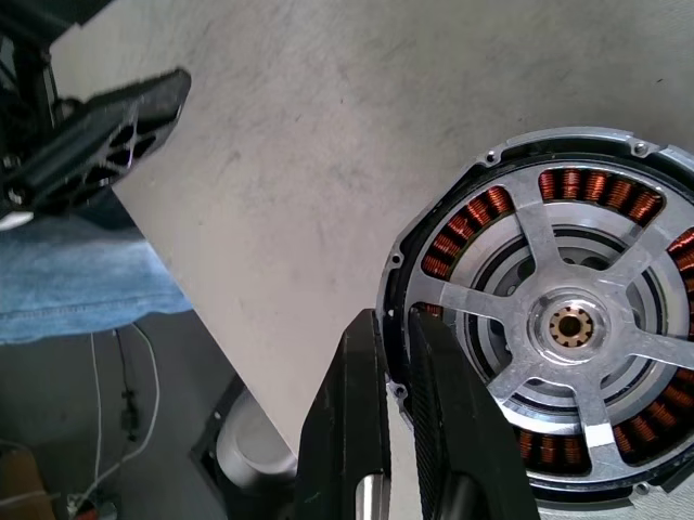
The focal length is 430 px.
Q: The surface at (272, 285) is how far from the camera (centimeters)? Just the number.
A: 21.0
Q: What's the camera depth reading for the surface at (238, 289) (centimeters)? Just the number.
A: 22.3
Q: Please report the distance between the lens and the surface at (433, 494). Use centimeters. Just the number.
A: 6.3
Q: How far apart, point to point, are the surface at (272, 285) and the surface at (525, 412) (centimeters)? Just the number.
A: 13.9
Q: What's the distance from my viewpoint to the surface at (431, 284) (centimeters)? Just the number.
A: 9.7
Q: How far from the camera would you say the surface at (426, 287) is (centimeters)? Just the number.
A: 9.8
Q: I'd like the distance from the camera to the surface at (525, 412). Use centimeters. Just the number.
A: 9.5
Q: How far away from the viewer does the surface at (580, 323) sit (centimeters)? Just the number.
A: 9.1
